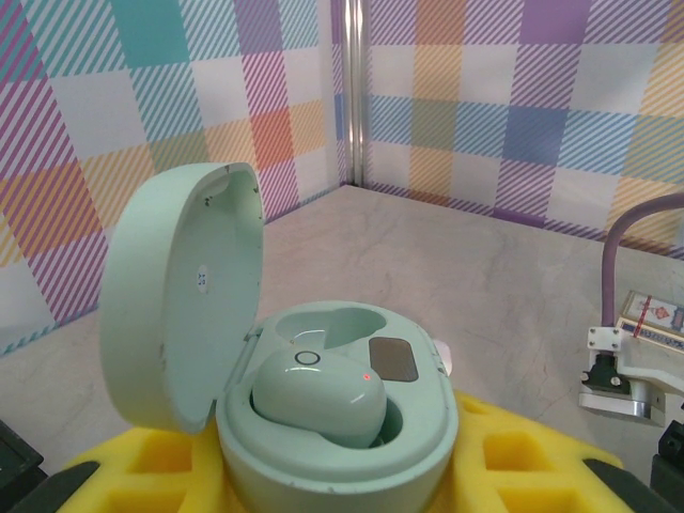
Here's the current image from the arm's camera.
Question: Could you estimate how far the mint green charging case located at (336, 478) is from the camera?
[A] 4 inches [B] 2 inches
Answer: B

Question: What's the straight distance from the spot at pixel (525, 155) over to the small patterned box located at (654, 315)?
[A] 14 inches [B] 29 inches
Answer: A

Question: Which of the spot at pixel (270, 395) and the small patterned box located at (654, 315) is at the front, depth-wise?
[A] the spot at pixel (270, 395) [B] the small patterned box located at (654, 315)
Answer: A

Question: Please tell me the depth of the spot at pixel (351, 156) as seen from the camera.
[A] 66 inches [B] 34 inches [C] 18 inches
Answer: B

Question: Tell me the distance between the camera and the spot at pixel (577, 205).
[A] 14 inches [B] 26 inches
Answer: B

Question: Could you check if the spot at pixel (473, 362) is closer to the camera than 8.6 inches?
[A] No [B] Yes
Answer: A

